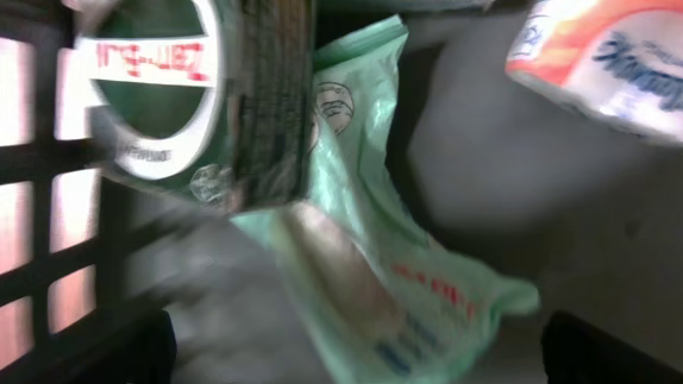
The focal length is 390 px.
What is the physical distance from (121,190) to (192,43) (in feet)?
0.256

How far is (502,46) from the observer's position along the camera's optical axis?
4.70 inches

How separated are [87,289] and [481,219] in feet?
0.456

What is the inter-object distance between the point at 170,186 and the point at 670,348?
17.8 centimetres

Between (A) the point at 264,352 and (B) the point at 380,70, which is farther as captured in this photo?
(A) the point at 264,352

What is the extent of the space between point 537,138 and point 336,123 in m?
0.071

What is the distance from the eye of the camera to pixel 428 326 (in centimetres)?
10.5

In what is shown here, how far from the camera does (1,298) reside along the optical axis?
106 millimetres

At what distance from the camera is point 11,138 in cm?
9.7

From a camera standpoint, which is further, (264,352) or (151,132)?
(264,352)

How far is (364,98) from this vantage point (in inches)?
4.02

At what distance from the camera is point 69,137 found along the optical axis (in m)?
0.111

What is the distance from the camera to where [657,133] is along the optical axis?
0.315 ft

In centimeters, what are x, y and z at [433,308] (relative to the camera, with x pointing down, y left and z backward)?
(3.2, -2.6, -10.6)

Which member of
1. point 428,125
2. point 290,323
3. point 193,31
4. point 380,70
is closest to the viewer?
point 193,31

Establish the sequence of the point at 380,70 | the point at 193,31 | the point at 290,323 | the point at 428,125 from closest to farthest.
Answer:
the point at 193,31
the point at 380,70
the point at 428,125
the point at 290,323

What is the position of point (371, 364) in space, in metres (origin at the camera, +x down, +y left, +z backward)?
(0.050, -0.009, -0.111)

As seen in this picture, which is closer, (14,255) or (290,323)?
(14,255)

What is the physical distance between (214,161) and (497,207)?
9.6cm

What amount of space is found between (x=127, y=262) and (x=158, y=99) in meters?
0.083

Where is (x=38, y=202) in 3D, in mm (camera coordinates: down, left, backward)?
(3, 84, -109)

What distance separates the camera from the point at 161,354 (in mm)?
94

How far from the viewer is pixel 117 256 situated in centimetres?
14.3
